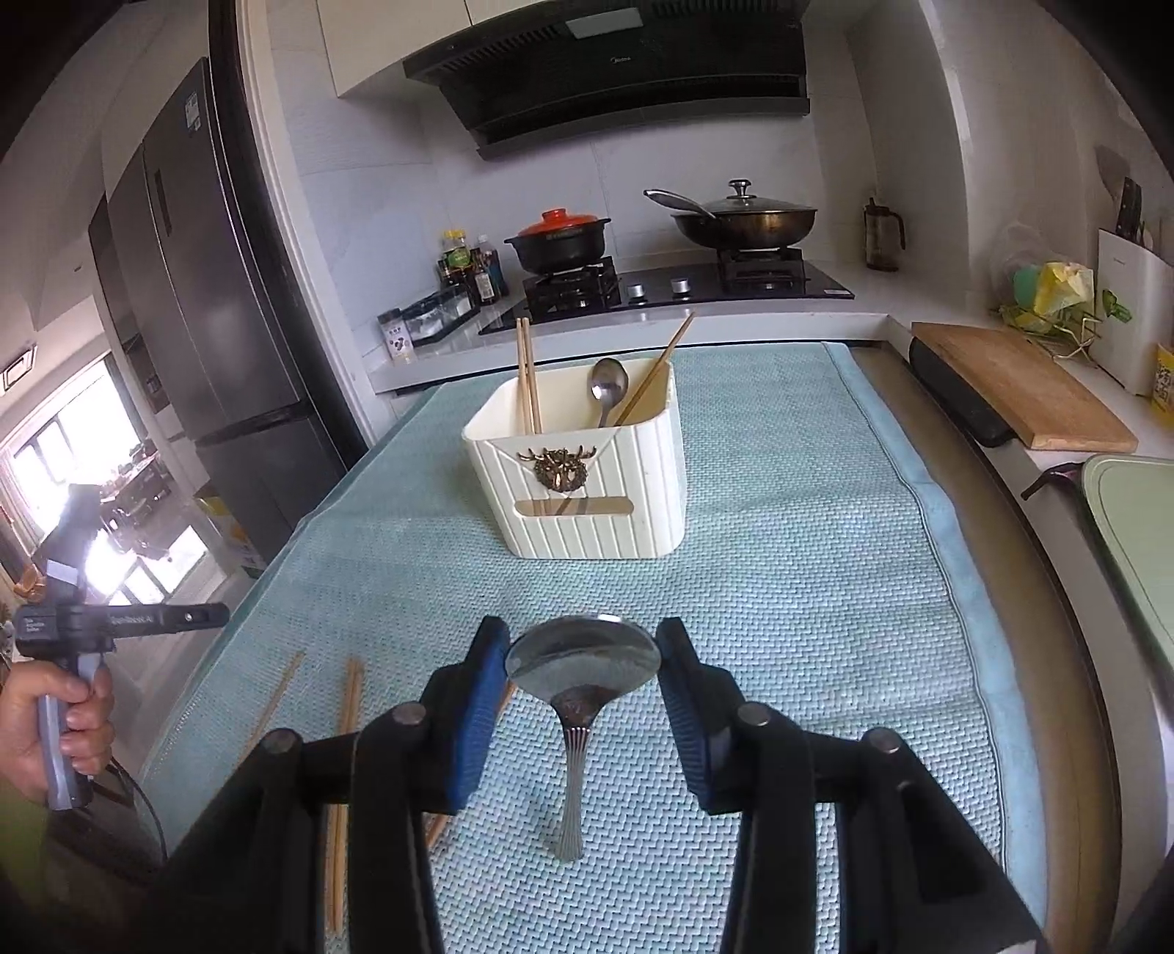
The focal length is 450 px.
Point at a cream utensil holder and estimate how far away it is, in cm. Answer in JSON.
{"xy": [629, 505], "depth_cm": 33.9}
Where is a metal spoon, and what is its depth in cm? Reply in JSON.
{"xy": [577, 664], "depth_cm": 10.5}
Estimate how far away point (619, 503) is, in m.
0.339
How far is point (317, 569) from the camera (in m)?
0.469
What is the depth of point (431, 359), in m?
0.845
